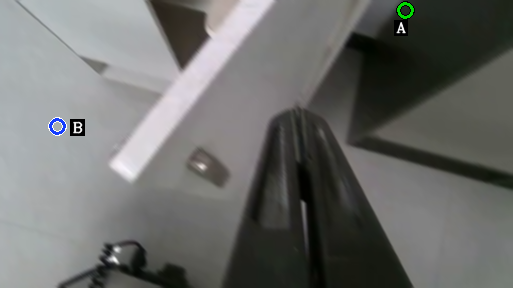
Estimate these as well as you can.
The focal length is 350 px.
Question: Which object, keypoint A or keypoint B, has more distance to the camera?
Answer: Keypoint B.

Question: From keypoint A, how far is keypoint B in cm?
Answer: Approx. 97.4 cm.

